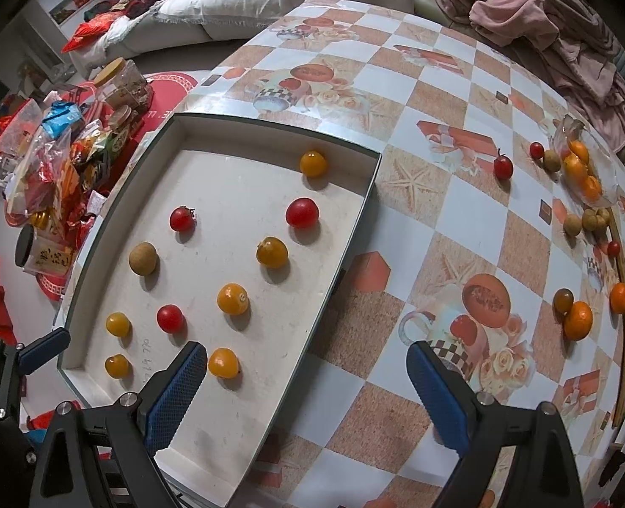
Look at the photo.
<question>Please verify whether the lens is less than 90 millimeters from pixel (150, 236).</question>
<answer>No</answer>
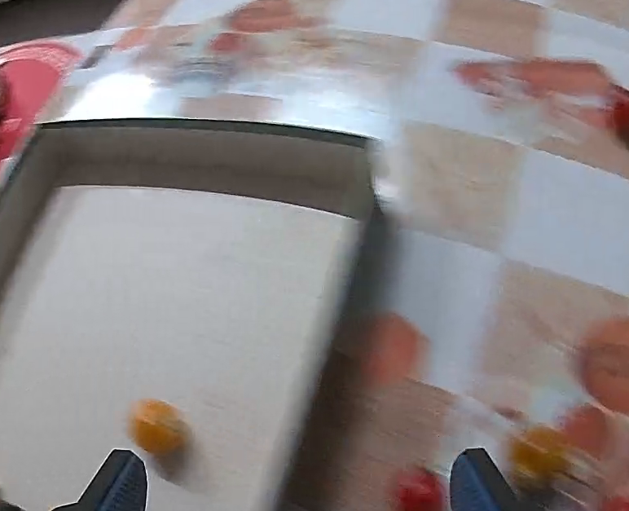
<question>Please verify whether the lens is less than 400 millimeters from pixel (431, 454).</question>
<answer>Yes</answer>
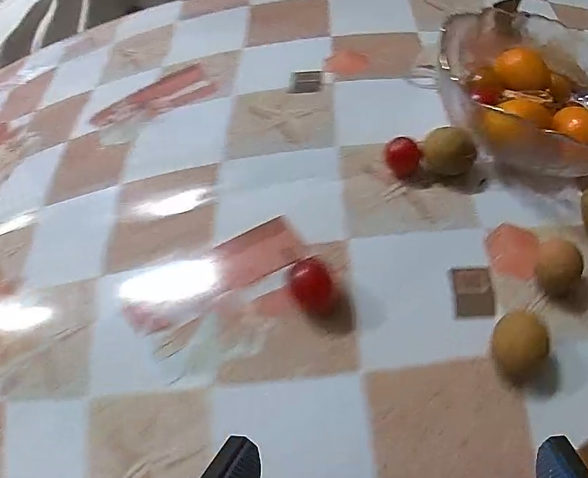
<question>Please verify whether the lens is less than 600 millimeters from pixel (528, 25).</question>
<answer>Yes</answer>
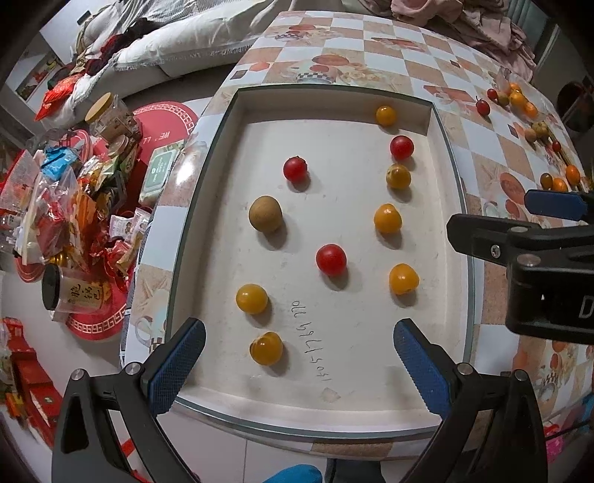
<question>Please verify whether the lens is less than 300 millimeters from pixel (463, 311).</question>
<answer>Yes</answer>
